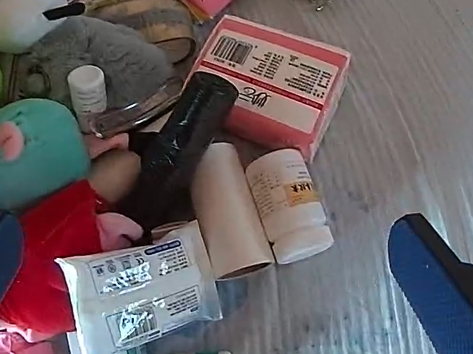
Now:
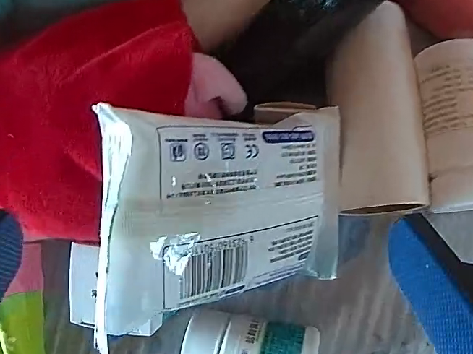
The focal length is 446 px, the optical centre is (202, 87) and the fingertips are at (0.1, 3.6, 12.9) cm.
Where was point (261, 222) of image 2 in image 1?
[159, 295]
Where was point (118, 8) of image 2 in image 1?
[55, 198]
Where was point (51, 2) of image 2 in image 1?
[17, 203]
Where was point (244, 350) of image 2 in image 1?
out of view
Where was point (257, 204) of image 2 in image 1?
[153, 286]
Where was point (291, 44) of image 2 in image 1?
[161, 188]
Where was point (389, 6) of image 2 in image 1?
[216, 146]
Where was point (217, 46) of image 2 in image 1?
[120, 198]
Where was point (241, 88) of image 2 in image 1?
[137, 224]
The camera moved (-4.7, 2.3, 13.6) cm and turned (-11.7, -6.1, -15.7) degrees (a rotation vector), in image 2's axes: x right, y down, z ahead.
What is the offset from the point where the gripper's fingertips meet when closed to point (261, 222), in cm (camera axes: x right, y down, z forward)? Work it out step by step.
Same point in image 1: (159, 295)
Lens distortion: too large to triangulate
Estimated depth ≈ 14.4 cm
Right of the camera ≈ 2.0 cm
Down from the camera ≈ 4.6 cm
Offset = (right, down, depth) - fingertips = (2.0, 4.6, 14.4) - (0.1, 3.6, 12.9) = (1.9, 1.0, 1.5) cm
Would the fingertips close on that exact spot? maybe
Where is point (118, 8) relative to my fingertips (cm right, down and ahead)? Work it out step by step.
Same point in image 1: (55, 198)
Lens distortion: too large to triangulate
Estimated depth ≈ 16.8 cm
Right of the camera ≈ -3.3 cm
Down from the camera ≈ -3.1 cm
Offset = (right, down, depth) - fingertips = (-3.3, -3.1, 16.8) - (0.1, 3.6, 12.9) = (-3.4, -6.7, 3.9) cm
Would the fingertips close on that exact spot? no
